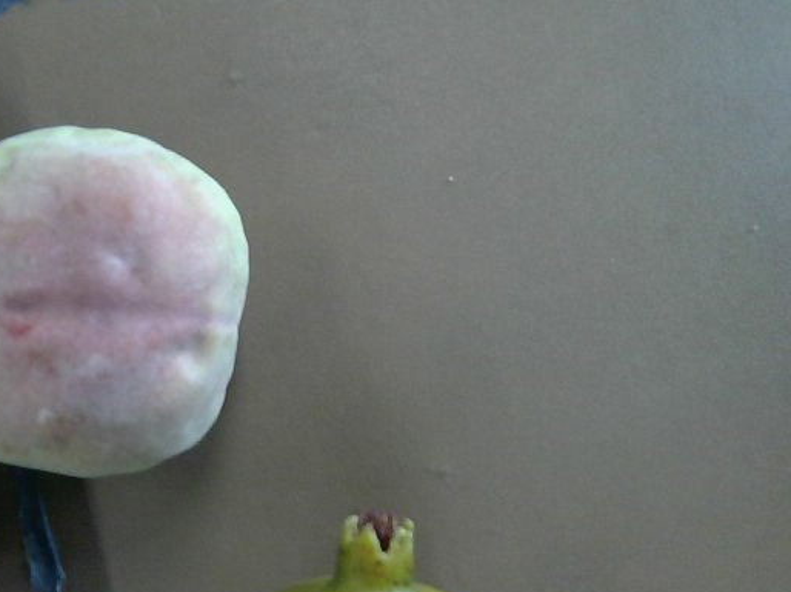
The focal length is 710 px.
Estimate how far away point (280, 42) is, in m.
0.211
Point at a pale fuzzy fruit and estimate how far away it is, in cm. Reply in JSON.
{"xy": [71, 302], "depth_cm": 13.2}
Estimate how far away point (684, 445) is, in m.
0.197
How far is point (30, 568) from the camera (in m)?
0.189
